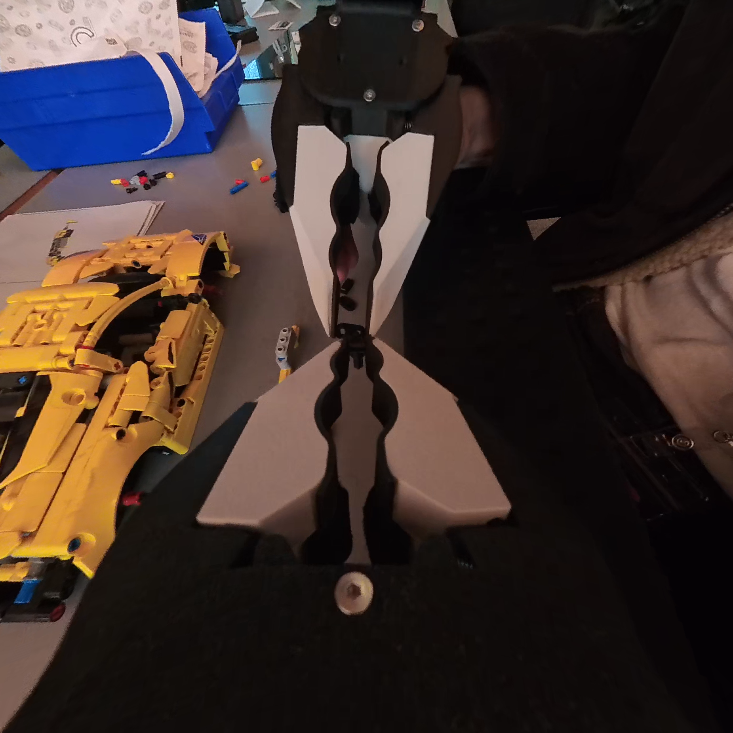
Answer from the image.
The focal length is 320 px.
Question: depth from camera for the worktop at (249, 278)
In metres, please. A rough figure will do.
Answer: 0.28 metres

Question: depth from camera for the point at (436, 84)
In metres, please. A rough figure will do.
Answer: 0.15 metres

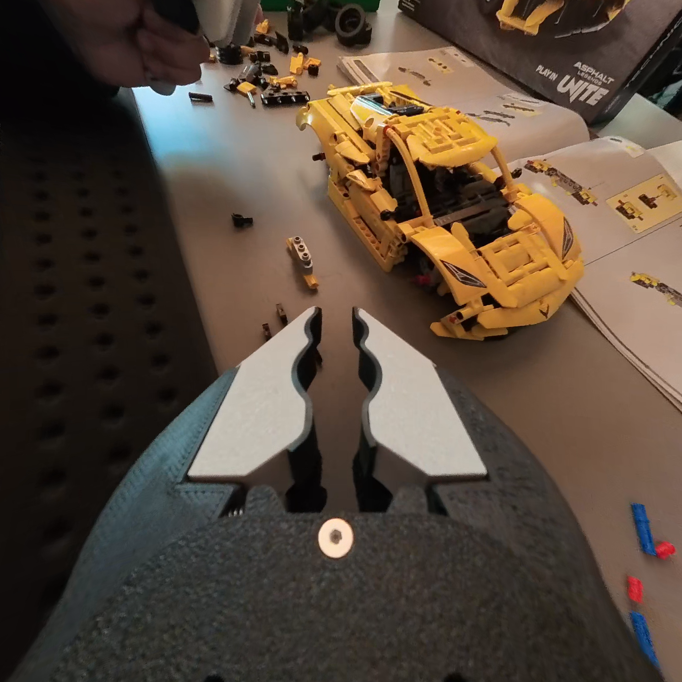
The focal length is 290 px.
Question: depth from camera for the car at (443, 221)
In metres, please. A rough figure will do.
Answer: 0.20 metres

Question: depth from camera for the grey-and-yellow connector at (302, 258)
In metres, please. A rough figure will do.
Answer: 0.20 metres

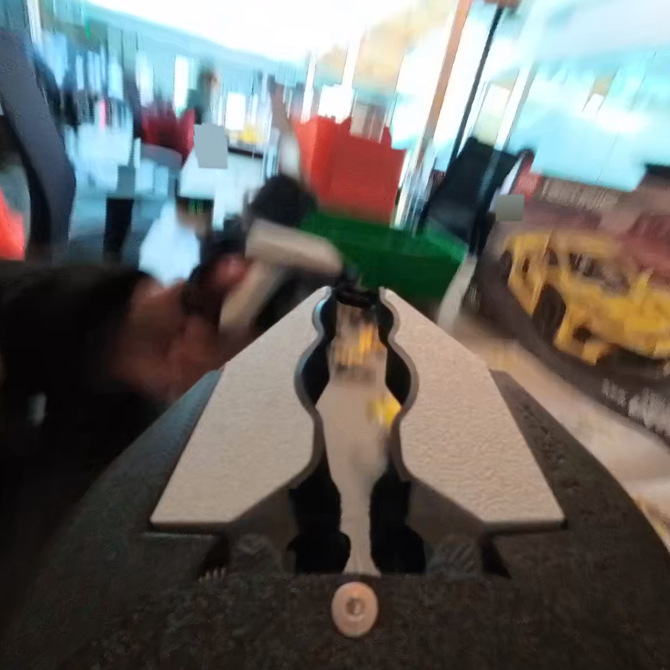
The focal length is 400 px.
Question: depth from camera for the car-picture box at (632, 286)
In metres, please. A rough figure will do.
Answer: 0.46 metres

Question: depth from camera for the point at (394, 277)
In metres, please. A rough figure will do.
Answer: 0.67 metres

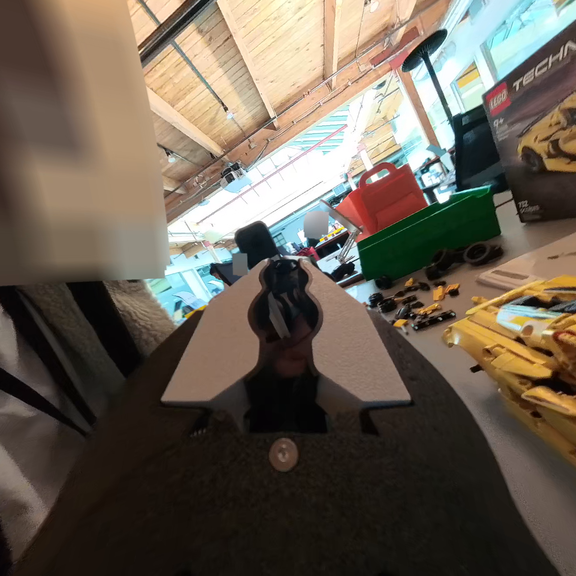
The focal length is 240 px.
Question: depth from camera for the yellow car at (517, 352)
In metres, please. A rough figure will do.
Answer: 0.16 metres

Question: depth from camera for the point at (374, 17)
In metres, please. A rough figure will do.
Answer: 3.84 metres

